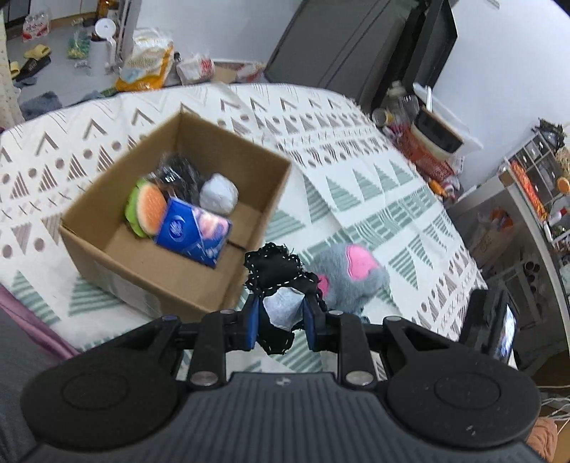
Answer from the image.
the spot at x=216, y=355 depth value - 7.1 cm
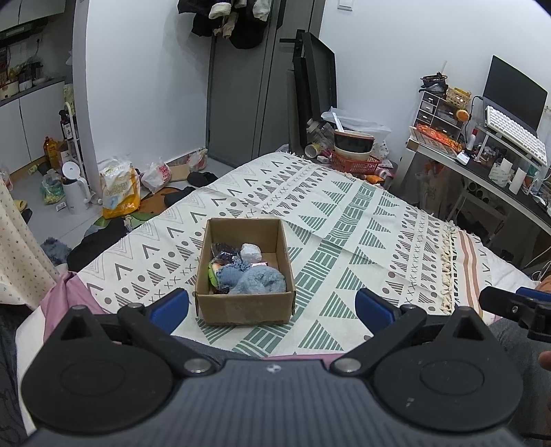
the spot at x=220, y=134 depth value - 180.3 cm
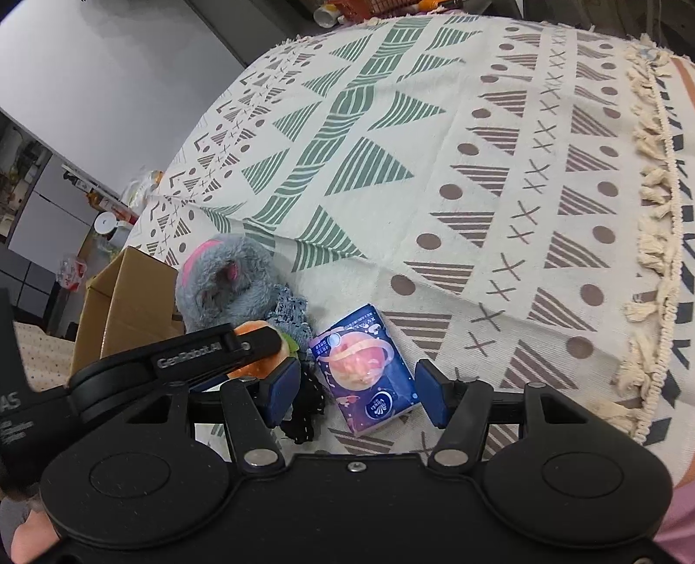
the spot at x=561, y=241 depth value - 19.0 cm
